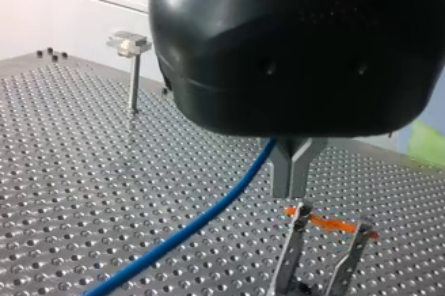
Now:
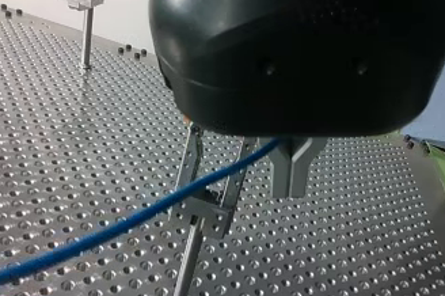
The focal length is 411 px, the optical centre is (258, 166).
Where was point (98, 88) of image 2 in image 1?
[147, 134]
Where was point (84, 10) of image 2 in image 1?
[133, 57]
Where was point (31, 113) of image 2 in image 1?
[85, 164]
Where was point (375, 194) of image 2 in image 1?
[438, 241]
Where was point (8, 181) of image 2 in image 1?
[69, 243]
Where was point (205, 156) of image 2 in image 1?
[259, 204]
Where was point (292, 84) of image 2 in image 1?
on the gripper
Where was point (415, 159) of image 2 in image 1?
out of view
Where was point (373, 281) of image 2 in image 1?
out of view
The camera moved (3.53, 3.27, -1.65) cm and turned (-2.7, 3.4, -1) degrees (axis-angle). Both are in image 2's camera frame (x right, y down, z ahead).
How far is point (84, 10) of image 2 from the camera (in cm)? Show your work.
Same point in image 1: (133, 57)
Lens distortion: small
Without the rotation = (133, 57) rotated by (2.7, -3.4, 1) degrees = (106, 31)
Parallax in x = 106 - 84 = 22 px
Pixels from centre = 106 - 258 = -152 px
Depth = (focal length × move right - pixels from centre × move ahead) / parallax = (411 × 3.53 - (-152) × (-1.65)) / 22 = (1450.83 - 250.8) / 22 = 1200.03 / 22 = 54.5 cm
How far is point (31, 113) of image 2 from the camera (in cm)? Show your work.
Same point in image 1: (85, 164)
Lens distortion: small
Without the rotation = (85, 164) rotated by (2.7, -3.4, 1) degrees = (55, 141)
Parallax in y = 141 - 113 = 28 px
Pixels from centre = 141 - 166 = -25 px
Depth = (focal length × move down - pixels from centre × move ahead) / parallax = (411 × 3.27 - (-25) × (-1.65)) / 28 = (1343.97 - 41.25) / 28 = 1302.72 / 28 = 46.5 cm
